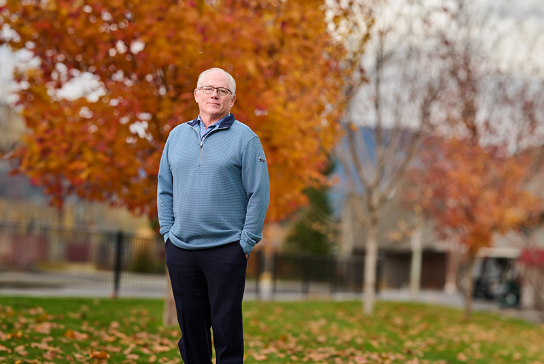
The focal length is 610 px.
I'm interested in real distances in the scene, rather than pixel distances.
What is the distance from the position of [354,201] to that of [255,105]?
46.8 feet

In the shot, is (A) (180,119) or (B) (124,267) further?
(B) (124,267)

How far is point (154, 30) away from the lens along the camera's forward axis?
721 cm

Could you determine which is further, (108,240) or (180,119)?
(108,240)

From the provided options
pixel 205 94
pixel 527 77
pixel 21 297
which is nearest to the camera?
pixel 205 94

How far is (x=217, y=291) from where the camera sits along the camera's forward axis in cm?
345

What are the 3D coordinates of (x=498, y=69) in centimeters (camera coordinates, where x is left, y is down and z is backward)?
(-600, -299, -1602)

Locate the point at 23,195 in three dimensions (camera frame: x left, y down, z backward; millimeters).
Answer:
(9272, 507, -22594)

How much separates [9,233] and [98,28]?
823 cm

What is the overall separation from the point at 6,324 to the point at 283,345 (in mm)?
3227

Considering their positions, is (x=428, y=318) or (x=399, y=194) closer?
(x=428, y=318)

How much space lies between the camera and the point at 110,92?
768 cm

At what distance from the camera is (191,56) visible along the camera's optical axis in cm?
741

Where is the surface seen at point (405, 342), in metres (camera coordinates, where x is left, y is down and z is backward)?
(-2.08, 2.49, -9.41)

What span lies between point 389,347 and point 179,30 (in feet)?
16.7

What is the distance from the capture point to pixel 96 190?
829cm

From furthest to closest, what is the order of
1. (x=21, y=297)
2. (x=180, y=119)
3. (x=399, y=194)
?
(x=399, y=194) → (x=21, y=297) → (x=180, y=119)

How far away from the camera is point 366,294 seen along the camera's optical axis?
579 inches

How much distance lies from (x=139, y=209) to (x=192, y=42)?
271cm

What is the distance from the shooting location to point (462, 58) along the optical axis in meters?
15.0

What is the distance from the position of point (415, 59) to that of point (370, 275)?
5.29 m

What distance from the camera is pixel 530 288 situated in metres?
20.8

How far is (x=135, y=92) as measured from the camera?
750cm
